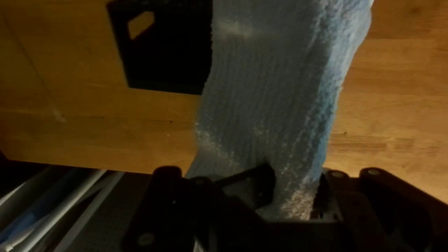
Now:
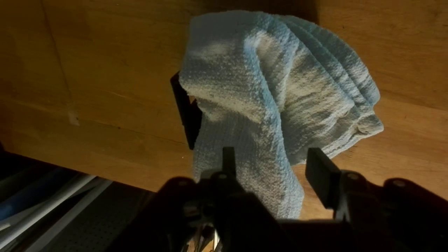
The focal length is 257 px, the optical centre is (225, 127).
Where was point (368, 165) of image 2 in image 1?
[342, 109]
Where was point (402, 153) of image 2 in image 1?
[372, 91]
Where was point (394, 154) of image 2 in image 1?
[365, 94]
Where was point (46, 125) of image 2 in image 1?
[36, 127]
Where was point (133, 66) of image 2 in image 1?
[99, 53]
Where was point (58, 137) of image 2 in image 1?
[50, 137]
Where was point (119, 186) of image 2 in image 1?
[128, 179]
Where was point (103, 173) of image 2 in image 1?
[100, 164]
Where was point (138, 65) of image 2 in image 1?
[103, 51]
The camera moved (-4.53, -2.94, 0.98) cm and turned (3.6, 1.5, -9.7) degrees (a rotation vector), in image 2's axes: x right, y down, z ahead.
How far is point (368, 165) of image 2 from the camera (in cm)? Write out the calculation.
In image 1: (342, 109)
Lens distortion: small
Without the rotation = (342, 109) rotated by (-3.6, -1.5, 9.7) degrees = (334, 144)
Parallax in x = 334 − 368 = -34 px
Pixels from centre = 334 − 225 = 109 px
Depth = (focal length × move right − pixels from centre × move ahead) ÷ parallax = (257 × (-4.53) − 109 × 0.98) ÷ (-34) = (-1164.21 − 106.82) ÷ (-34) = -1271.03 ÷ (-34) = 37.4 cm
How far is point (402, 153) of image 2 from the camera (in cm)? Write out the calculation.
In image 1: (372, 91)
Lens distortion: small
Without the rotation = (372, 91) rotated by (-3.6, -1.5, 9.7) degrees = (365, 132)
Parallax in x = 365 − 402 = -37 px
Pixels from centre = 365 − 225 = 140 px
Depth = (focal length × move right − pixels from centre × move ahead) ÷ parallax = (257 × (-4.53) − 140 × 0.98) ÷ (-37) = (-1164.21 − 137.2) ÷ (-37) = -1301.41 ÷ (-37) = 35.2 cm
